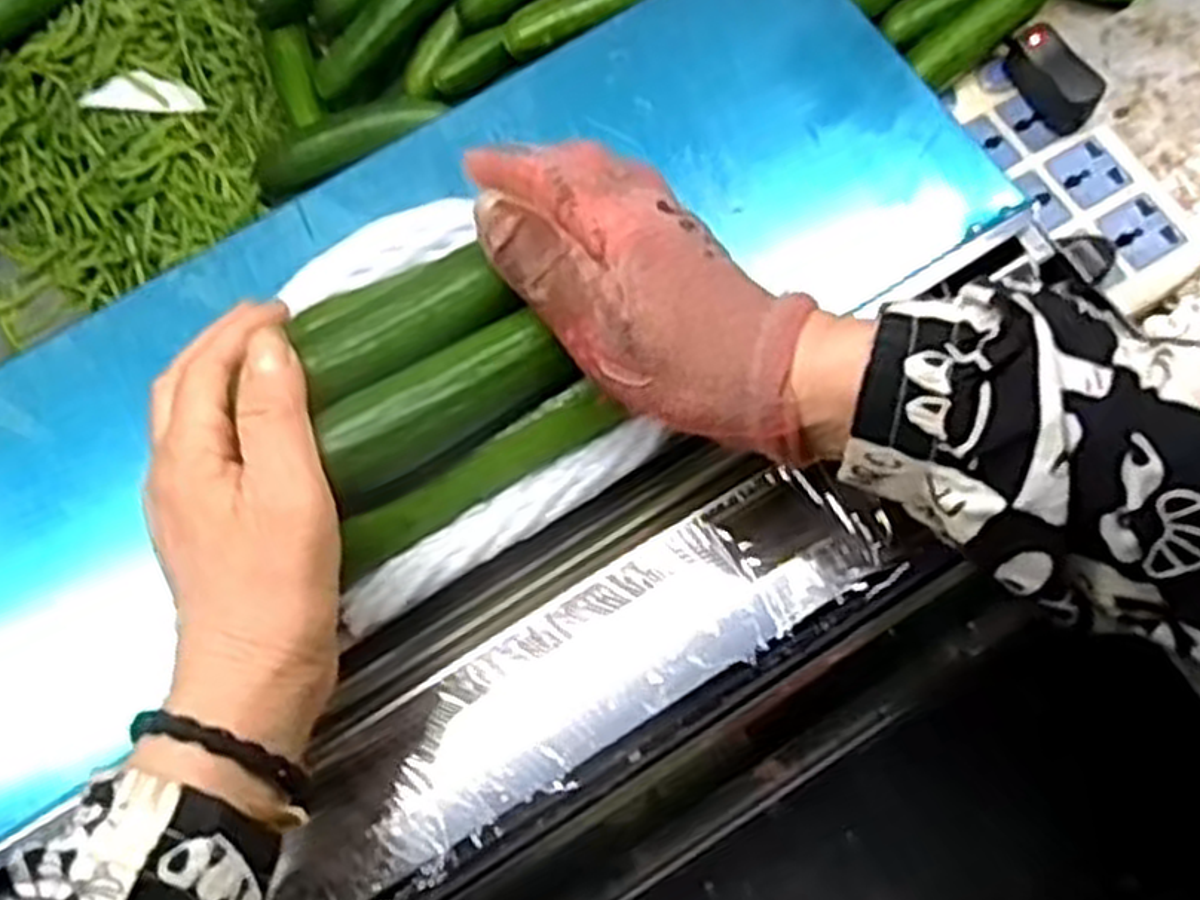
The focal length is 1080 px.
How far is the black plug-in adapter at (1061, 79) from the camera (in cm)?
58.7
